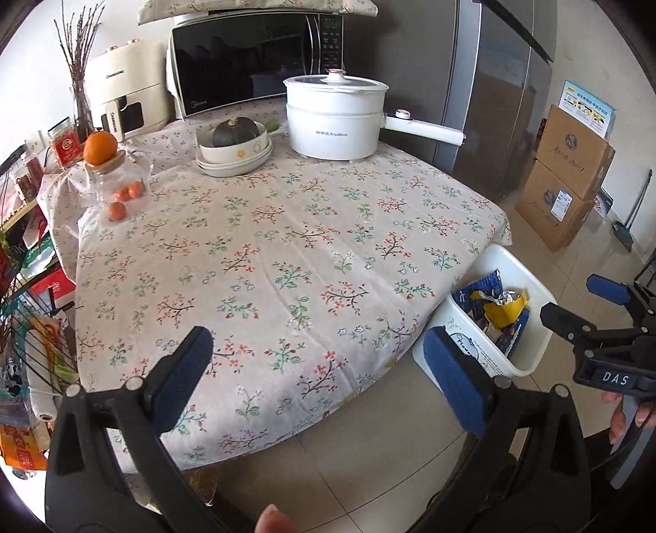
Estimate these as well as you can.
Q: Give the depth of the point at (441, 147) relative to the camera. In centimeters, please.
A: Depth: 60.3 cm.
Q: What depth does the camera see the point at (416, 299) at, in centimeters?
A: 29.1 cm from the camera.
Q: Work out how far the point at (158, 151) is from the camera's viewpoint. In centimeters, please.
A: Close to 51.8 cm.
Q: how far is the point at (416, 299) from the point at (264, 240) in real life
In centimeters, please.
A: I'd say 22.7 cm.
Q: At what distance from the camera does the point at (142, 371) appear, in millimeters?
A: That's 217 mm.
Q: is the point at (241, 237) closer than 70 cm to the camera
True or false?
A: true
